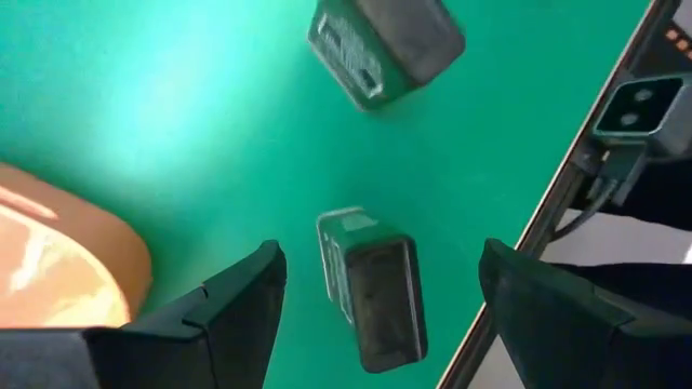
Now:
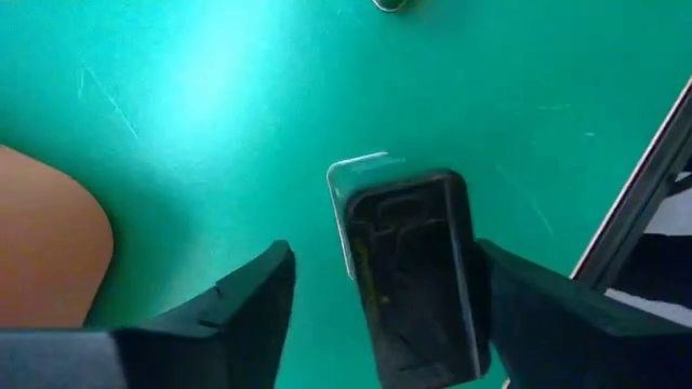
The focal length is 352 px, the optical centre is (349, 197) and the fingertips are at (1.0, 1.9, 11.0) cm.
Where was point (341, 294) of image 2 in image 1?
[321, 309]
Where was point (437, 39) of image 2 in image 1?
[400, 131]
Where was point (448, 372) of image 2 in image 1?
[403, 356]
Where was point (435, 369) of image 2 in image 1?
[396, 354]
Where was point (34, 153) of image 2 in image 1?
[70, 188]
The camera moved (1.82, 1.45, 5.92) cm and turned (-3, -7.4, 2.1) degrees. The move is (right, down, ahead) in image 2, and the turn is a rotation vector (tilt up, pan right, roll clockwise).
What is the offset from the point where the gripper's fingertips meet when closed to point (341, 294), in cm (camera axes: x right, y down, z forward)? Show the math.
Same point in image 1: (321, 309)
Lens distortion: small
Corrected for the turn = (321, 309) rotated by (3, 7.4, -2.1) degrees = (370, 289)
Parallax in x = 370 - 341 = 29 px
Pixels from centre = 370 - 349 = 21 px
Depth = (focal length · move right - pixels from centre · move ahead) / parallax = (352 · 1.82 - 21 · 5.92) / 29 = (640.64 - 124.32) / 29 = 516.32 / 29 = 17.8 cm
Right of the camera = (x - centre x) · depth / focal length = (341 - 349) · 17.8 / 352 = -0.4 cm
Down from the camera = (y - centre y) · depth / focal length = (294 - 197) · 17.8 / 352 = 4.9 cm
Offset = (right, down, depth) - fingertips = (-0.4, 4.9, 17.8) - (1.0, 1.9, 11.0) = (-1.4, 3.0, 6.8) cm
Between the fingers? no
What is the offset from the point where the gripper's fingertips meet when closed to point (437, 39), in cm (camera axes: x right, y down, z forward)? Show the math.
Same point in image 1: (400, 131)
Lens distortion: small
Corrected for the turn = (400, 131) rotated by (3, 7.4, -2.1) degrees = (446, 107)
Parallax in y = 107 - 39 = 68 px
Pixels from centre = 107 - 197 = -90 px
Depth = (focal length · move down - pixels from centre · move ahead) / parallax = (352 · 1.45 - (-90) · 5.92) / 68 = (510.4 - (-532.8)) / 68 = 1043.2 / 68 = 15.3 cm
Right of the camera ≈ 3.9 cm
Down from the camera ≈ -7.0 cm
Offset = (right, down, depth) - fingertips = (3.9, -7.0, 15.3) - (1.0, 1.9, 11.0) = (2.9, -8.9, 4.3) cm
Between the fingers? no
